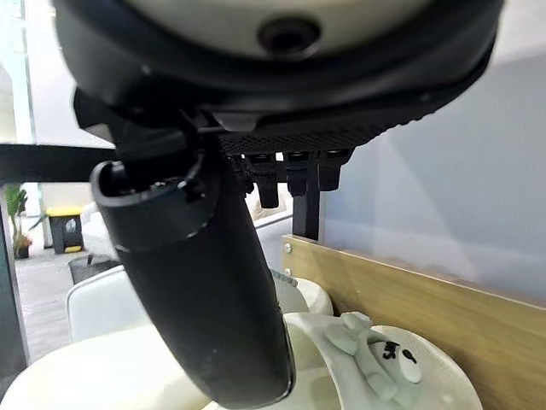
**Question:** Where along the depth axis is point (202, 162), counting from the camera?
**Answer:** 5.6 cm

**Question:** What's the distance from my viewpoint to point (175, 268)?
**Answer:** 5.9 cm

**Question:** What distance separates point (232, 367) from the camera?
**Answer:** 7.8 cm

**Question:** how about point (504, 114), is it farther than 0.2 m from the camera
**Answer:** no

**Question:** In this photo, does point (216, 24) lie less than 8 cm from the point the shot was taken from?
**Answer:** yes

